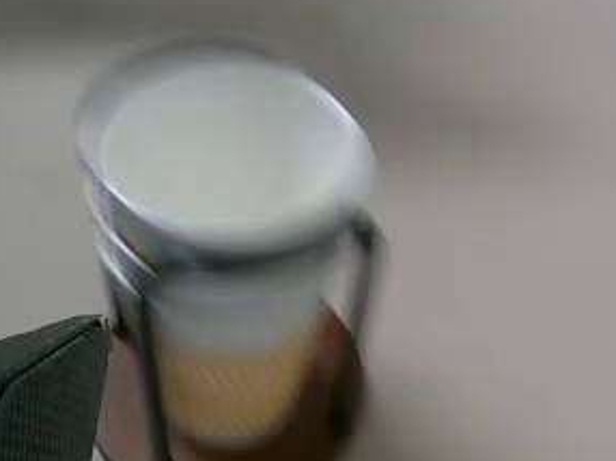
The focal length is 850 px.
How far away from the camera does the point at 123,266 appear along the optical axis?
7.74 inches

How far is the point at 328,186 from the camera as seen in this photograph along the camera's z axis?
0.621 ft

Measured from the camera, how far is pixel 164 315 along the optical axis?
204mm

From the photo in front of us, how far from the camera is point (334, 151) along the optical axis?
0.195 meters

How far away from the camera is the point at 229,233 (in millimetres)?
179
